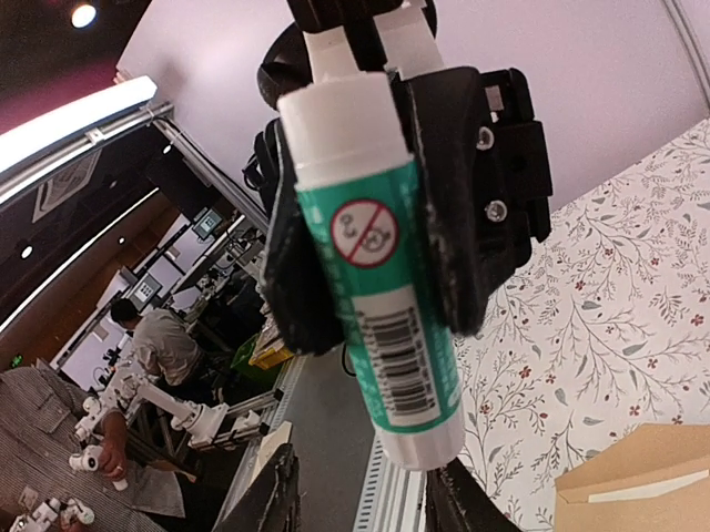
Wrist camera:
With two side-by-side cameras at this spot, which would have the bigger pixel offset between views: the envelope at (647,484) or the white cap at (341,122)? the white cap
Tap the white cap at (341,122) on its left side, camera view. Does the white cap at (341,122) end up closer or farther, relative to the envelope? closer
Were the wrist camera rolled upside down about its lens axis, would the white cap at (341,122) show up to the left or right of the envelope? right
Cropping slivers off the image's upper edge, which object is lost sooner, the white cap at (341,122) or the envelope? the white cap
